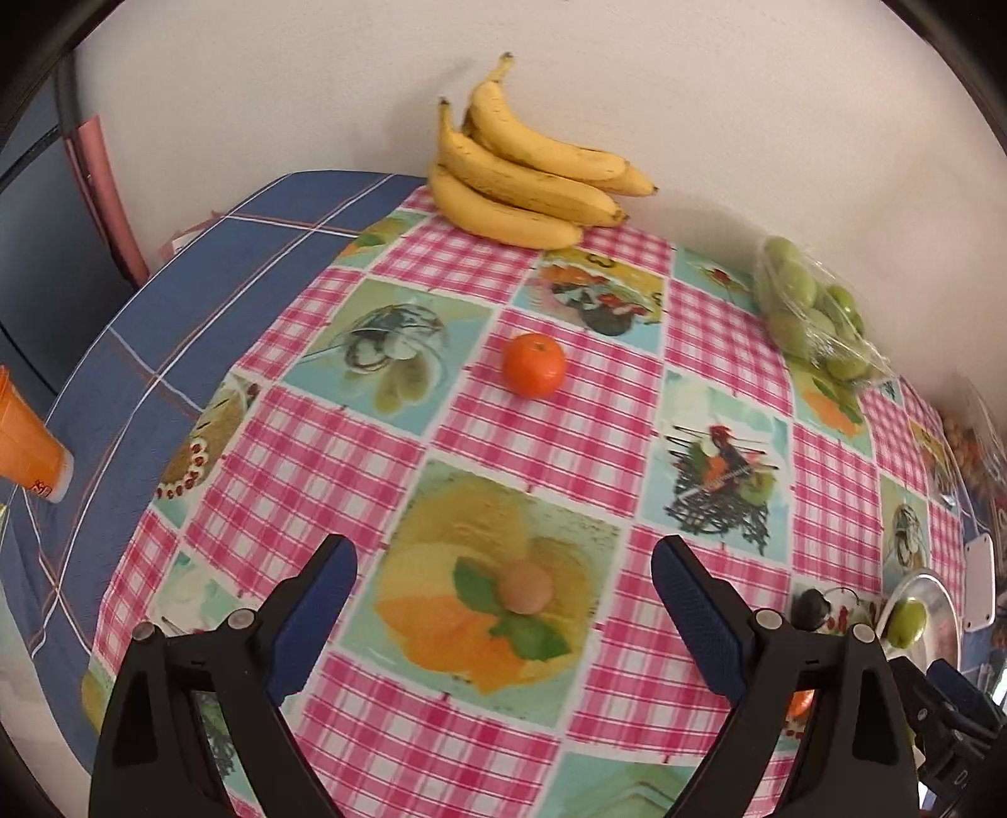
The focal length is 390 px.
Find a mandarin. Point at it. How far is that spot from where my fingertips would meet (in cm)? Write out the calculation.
Where the fingertips would meet: pixel (501, 533), depth ≈ 13.1 cm
Mandarin: pixel (534, 365), depth ≈ 21.5 cm
Forward = object depth - fingertip depth = 21.5 - 13.1 = 8.4 cm
Right of the fingertips ≈ 1.8 cm
Down from the fingertips ≈ -7.2 cm
Total distance = √(forward² + right² + down²) = √(8.4² + 1.8² + (-7.2)²) = 11.2 cm
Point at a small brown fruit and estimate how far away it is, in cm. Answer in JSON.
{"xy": [526, 587], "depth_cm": 16.5}
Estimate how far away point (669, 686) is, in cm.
15.6
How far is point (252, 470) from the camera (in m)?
0.201
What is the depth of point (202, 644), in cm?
5.4
